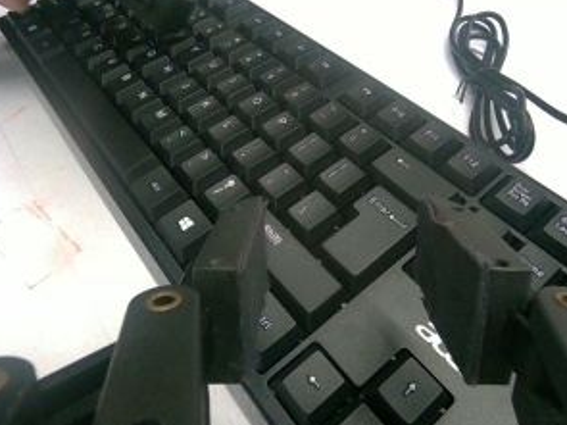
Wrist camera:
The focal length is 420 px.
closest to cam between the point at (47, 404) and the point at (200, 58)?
The point at (47, 404)
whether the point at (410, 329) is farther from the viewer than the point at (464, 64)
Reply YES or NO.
NO
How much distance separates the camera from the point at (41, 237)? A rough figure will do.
7 inches
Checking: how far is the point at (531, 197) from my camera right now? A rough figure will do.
6 inches
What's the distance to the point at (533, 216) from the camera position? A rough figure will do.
6 inches
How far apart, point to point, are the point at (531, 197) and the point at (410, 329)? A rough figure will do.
3 inches
